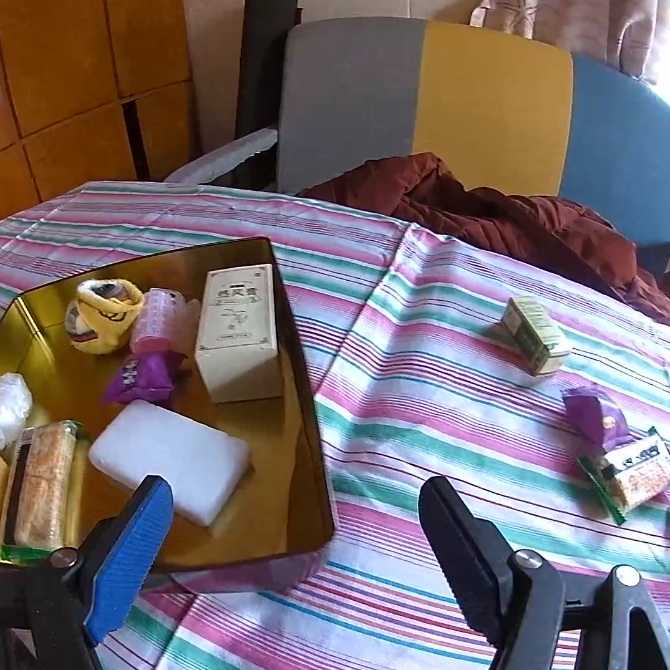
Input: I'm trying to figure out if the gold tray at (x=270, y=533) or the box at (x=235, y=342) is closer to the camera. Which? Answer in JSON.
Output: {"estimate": "gold tray"}
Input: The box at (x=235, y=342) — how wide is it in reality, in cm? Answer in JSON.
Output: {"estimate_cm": 5.3}
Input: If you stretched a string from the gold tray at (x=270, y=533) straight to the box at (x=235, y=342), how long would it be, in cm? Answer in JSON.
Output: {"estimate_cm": 12.2}
